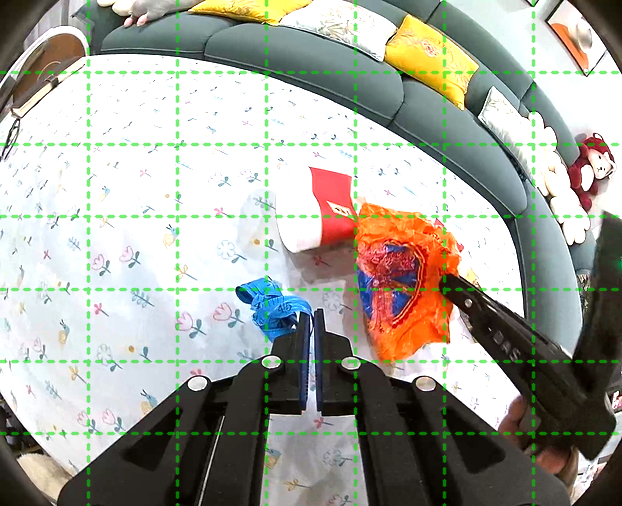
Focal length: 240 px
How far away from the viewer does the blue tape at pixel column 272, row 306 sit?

13.2 cm

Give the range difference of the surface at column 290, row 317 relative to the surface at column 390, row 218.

-4.2 cm

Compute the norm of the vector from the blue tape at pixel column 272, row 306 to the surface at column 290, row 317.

1.2 cm

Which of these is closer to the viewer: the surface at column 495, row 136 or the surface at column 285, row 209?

the surface at column 285, row 209

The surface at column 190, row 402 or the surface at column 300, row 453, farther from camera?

the surface at column 300, row 453

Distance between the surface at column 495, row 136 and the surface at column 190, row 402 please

117.4 cm

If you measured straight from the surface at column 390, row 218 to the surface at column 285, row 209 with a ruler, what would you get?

8.2 cm

